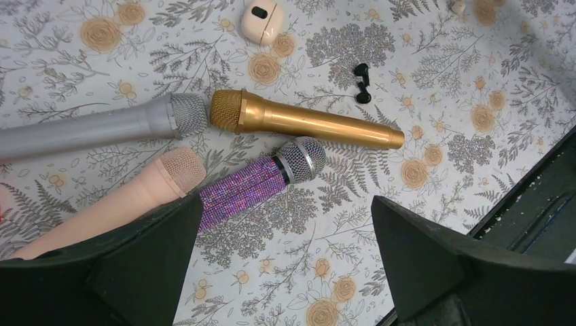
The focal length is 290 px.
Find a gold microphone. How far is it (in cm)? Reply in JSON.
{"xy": [242, 113], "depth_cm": 29.7}
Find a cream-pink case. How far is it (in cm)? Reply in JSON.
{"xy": [263, 20], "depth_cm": 33.7}
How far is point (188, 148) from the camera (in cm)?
29.3
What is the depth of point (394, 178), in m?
0.382
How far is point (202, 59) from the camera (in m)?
0.340
